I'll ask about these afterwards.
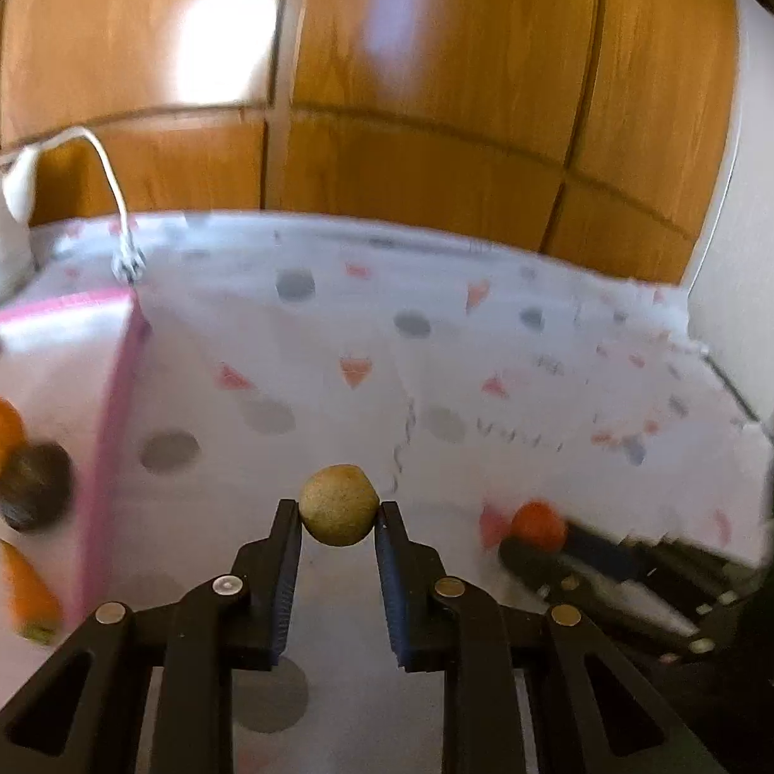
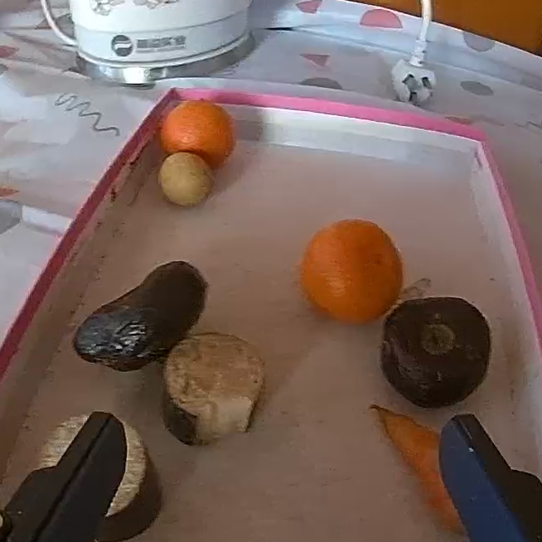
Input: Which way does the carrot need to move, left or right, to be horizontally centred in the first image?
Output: right
